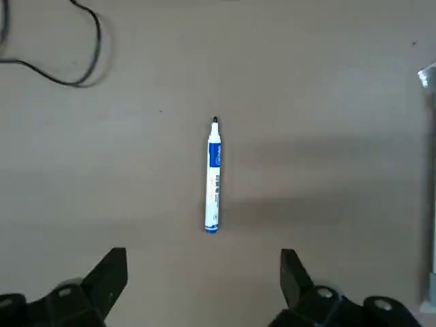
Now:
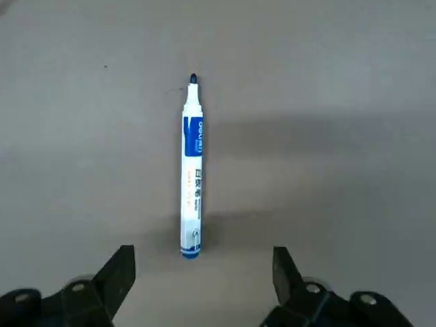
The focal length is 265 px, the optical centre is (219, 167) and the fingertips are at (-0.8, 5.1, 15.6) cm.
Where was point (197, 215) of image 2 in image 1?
[216, 205]
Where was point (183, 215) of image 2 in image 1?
[207, 204]
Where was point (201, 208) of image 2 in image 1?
[219, 200]
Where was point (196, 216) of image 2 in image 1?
[215, 206]
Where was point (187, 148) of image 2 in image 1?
[211, 162]
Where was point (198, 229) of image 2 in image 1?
[217, 214]
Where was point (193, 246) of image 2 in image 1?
[213, 225]
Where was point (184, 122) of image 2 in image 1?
[209, 146]
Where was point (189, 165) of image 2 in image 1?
[212, 172]
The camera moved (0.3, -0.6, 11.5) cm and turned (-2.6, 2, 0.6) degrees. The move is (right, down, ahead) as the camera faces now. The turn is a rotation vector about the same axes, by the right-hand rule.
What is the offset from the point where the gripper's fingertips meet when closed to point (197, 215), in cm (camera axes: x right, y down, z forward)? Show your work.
In image 1: (216, 205)
Lens distortion: small
Without the rotation = (216, 205) rotated by (2.6, -2, -0.6) degrees = (207, 193)
Disparity in y = 193 - 215 = -22 px
Pixels from centre = 193 - 167 = 26 px
Depth = (focal length * move down - pixels from centre * move ahead) / disparity = (265 * (-0.6) - 26 * 11.5) / (-22) = (-159 - 299) / (-22) = -458 / (-22) = 20.8 cm
Right of the camera = (x - centre x) * depth / focal length = (197 - 219) * 20.8 / 265 = -1.7 cm
Down from the camera = (y - centre y) * depth / focal length = (215 - 167) * 20.8 / 265 = 3.8 cm
Offset = (right, down, depth) - fingertips = (-1.7, 3.8, 20.8) - (-0.8, 5.1, 15.6) = (-0.9, -1.3, 5.2) cm
Would closing now pinch that exact spot? no
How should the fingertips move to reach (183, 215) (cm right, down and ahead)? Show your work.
In image 1: (207, 204)
Lens distortion: small
Without the rotation = (207, 204) rotated by (2.6, -2, -0.6) degrees = (198, 192)
Disparity in y = 192 - 215 = -23 px
Pixels from centre = 192 - 167 = 25 px
Depth = (focal length * move down - pixels from centre * move ahead) / disparity = (265 * (-0.6) - 25 * 11.5) / (-23) = (-159 - 287.5) / (-23) = -446.5 / (-23) = 19.4 cm
Right of the camera = (x - centre x) * depth / focal length = (183 - 219) * 19.4 / 265 = -2.6 cm
Down from the camera = (y - centre y) * depth / focal length = (215 - 167) * 19.4 / 265 = 3.5 cm
Offset = (right, down, depth) - fingertips = (-2.6, 3.5, 19.4) - (-0.8, 5.1, 15.6) = (-1.8, -1.6, 3.8) cm
Would closing now pinch that exact spot? no
